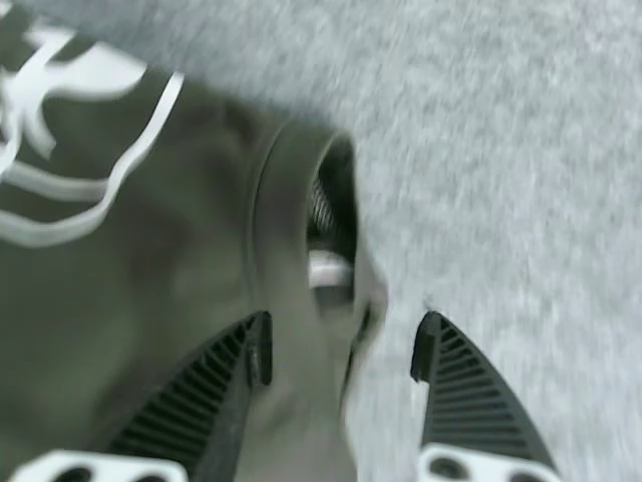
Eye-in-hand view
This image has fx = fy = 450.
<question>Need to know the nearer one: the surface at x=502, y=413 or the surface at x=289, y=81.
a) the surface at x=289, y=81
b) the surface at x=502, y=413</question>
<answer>b) the surface at x=502, y=413</answer>
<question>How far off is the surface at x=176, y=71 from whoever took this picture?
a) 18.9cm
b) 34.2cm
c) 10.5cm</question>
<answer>a) 18.9cm</answer>
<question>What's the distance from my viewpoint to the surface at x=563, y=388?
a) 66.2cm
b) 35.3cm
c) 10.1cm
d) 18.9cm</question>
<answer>d) 18.9cm</answer>
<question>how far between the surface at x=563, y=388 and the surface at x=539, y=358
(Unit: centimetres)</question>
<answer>1.6cm</answer>
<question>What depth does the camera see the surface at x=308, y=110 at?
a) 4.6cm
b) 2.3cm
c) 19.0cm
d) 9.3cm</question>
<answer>c) 19.0cm</answer>
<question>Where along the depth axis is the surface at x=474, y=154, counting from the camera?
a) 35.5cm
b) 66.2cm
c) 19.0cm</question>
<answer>c) 19.0cm</answer>
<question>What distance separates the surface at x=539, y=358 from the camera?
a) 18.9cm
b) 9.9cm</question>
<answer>a) 18.9cm</answer>
